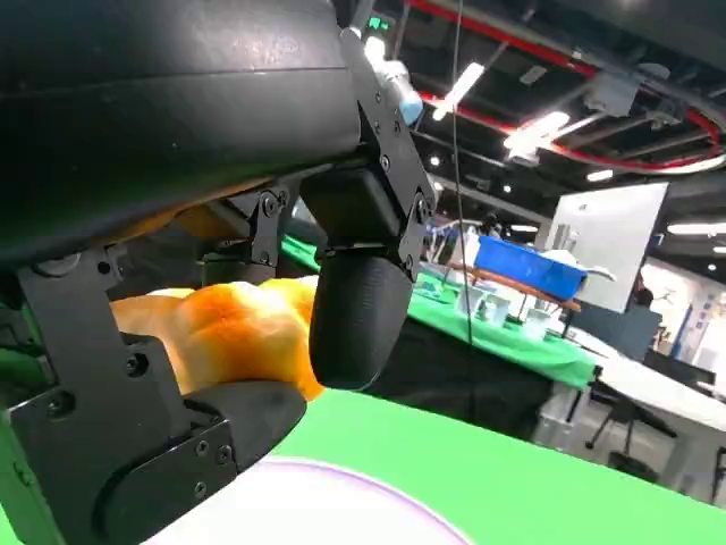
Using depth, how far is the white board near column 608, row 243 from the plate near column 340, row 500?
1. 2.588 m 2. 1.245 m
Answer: 2
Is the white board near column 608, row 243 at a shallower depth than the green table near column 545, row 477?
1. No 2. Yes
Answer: 1
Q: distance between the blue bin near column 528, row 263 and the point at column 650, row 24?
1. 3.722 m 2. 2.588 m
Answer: 1
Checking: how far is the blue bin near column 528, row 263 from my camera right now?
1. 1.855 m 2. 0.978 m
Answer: 2
